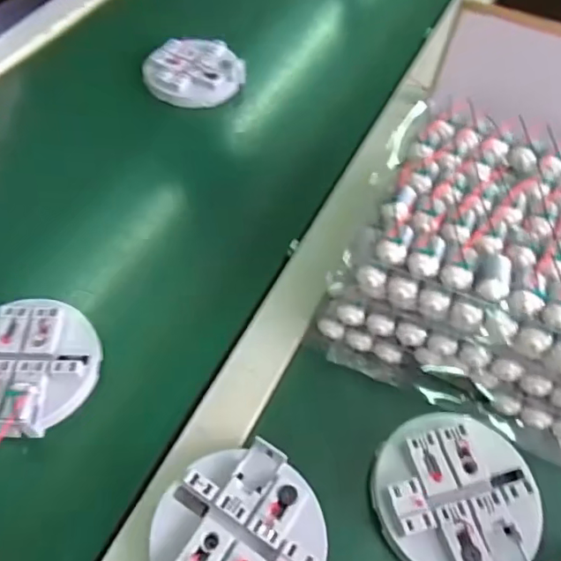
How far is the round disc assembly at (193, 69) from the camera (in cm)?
60.0
